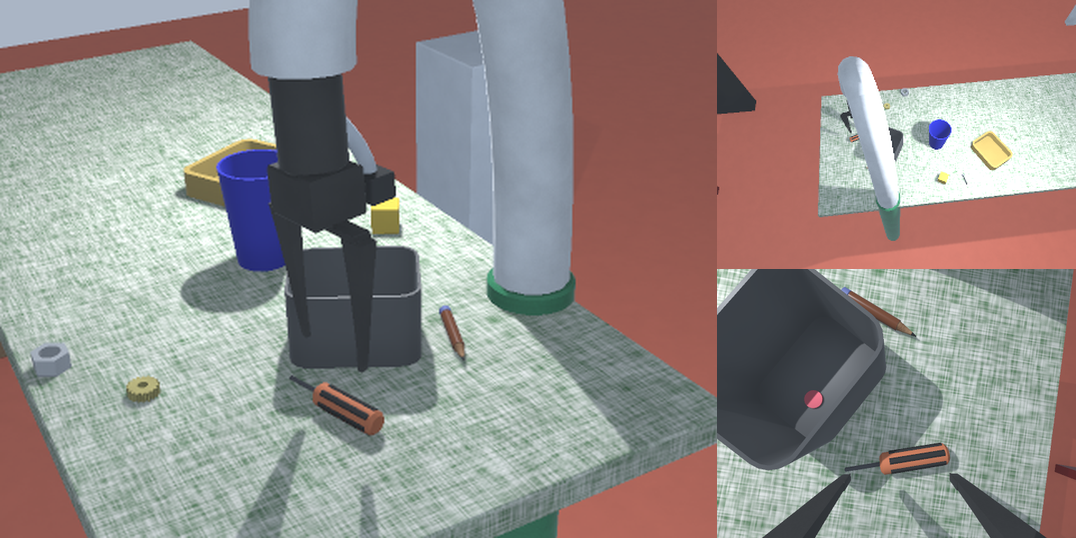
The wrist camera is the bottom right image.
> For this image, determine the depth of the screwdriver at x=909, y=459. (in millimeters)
159
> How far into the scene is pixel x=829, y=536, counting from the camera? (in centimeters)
17.6
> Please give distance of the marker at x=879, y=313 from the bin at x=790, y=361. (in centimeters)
10.9
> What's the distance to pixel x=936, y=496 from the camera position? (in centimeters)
18.2
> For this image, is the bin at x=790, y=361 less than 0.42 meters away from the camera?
Yep.
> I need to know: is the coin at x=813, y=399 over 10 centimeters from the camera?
Yep.
